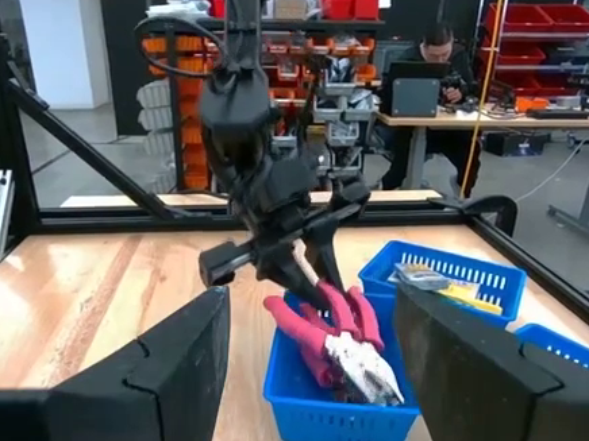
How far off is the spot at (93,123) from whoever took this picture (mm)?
~4443 mm

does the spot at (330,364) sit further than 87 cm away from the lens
No

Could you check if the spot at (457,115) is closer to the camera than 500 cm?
Yes

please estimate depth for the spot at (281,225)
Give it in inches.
~15.9 in

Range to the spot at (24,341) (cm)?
~44.4 cm

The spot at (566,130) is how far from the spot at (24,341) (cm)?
~302.2 cm

